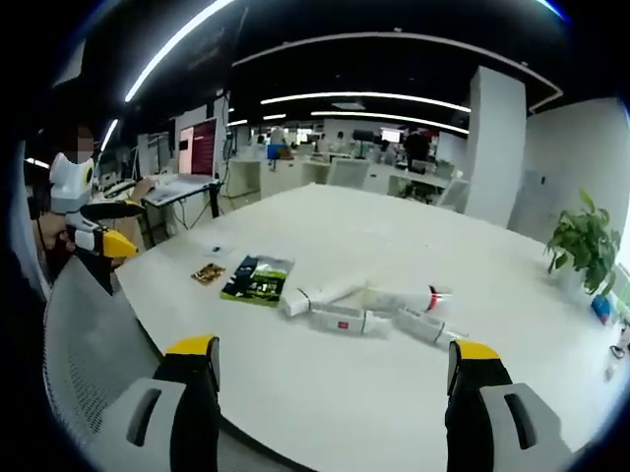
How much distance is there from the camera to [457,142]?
4255 millimetres

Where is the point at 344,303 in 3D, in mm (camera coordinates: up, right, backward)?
(-101, 29, -356)

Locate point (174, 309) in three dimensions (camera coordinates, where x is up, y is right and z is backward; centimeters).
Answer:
(-11.6, -27.9, -29.2)

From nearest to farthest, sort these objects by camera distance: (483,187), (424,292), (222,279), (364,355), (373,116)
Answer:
(364,355), (424,292), (222,279), (483,187), (373,116)

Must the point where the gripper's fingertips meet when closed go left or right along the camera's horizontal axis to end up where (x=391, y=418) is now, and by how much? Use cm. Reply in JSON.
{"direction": "right", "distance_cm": 6.3}

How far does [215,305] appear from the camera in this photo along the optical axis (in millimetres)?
321

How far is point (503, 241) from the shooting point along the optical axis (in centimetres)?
69.3

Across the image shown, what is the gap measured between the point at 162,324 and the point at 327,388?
289 millimetres

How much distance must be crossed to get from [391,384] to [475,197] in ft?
9.415

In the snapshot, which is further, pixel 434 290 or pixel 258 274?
pixel 258 274

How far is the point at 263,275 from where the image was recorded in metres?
0.406

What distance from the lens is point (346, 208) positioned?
2.811 feet

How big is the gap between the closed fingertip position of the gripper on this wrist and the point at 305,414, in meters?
0.149

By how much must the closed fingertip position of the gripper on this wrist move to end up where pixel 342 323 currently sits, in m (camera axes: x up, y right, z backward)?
(-0.058, 0.010, -0.163)

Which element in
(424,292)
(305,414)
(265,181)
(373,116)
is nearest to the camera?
(305,414)

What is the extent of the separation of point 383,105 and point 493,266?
5.588 metres

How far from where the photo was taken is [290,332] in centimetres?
29.1

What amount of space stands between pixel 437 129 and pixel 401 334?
5791 mm

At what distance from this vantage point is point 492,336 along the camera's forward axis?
0.267 meters

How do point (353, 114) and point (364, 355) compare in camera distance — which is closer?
point (364, 355)

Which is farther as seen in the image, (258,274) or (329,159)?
(329,159)

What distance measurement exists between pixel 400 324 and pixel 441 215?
78.8cm

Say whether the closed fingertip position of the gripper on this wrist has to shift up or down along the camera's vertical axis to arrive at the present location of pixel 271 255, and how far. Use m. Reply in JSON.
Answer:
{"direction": "up", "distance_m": 0.033}

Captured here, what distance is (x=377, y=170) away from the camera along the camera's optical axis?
8.144 ft

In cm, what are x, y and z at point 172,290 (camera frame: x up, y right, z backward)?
(-9.2, -31.8, -33.4)

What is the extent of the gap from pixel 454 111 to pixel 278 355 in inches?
237.17

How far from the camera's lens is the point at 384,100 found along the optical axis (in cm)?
437.1
